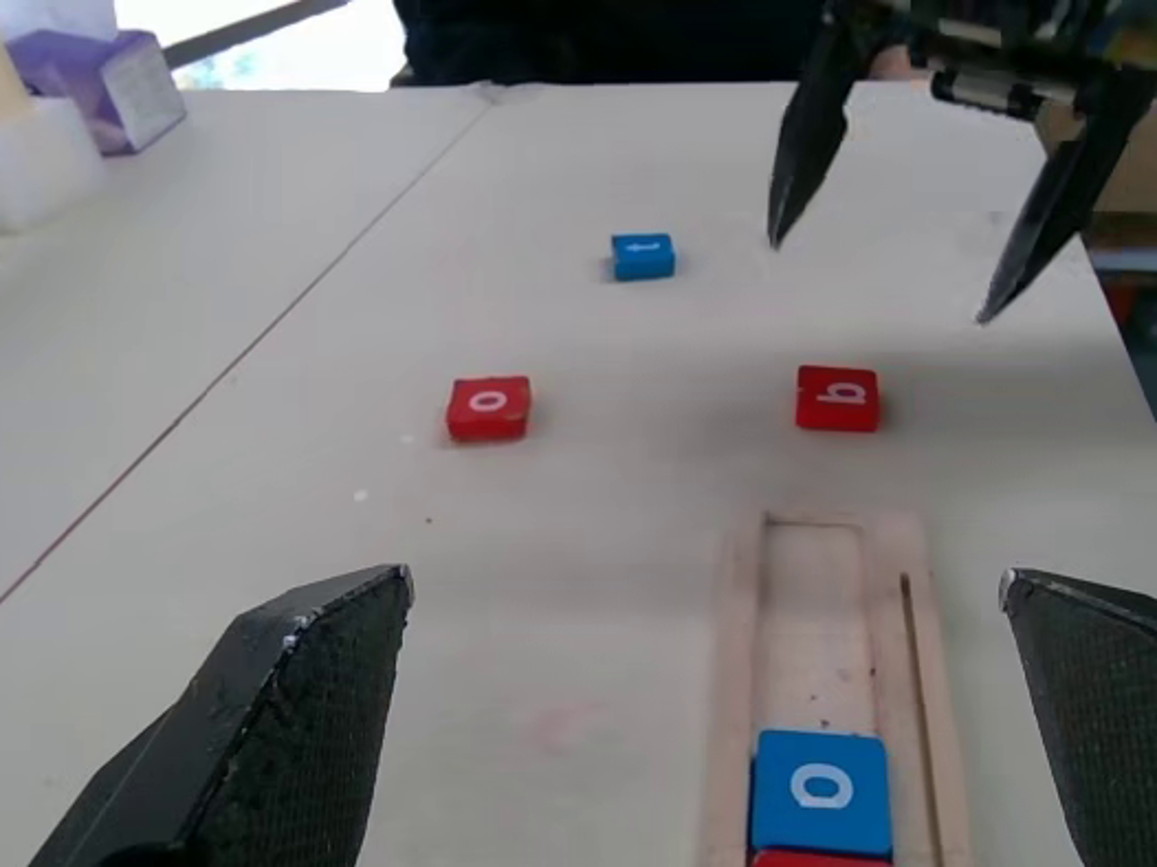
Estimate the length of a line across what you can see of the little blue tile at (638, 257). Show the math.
Real span ~ 3.0 cm
Edges: (612, 257), (676, 257)
Span in the image = 676 - 612 = 64 px
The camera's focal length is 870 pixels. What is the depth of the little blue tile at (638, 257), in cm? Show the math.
Depth = focal length * real span / span in the image = 870 * 3.0 / 64 = 40.8 cm
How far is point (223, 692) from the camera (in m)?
0.068
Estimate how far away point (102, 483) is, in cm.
30.8
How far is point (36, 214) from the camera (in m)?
0.500
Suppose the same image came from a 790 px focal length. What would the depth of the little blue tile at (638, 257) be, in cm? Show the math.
Depth = focal length * real span / span in the image = 790 * 3.0 / 64 = 37.0 cm
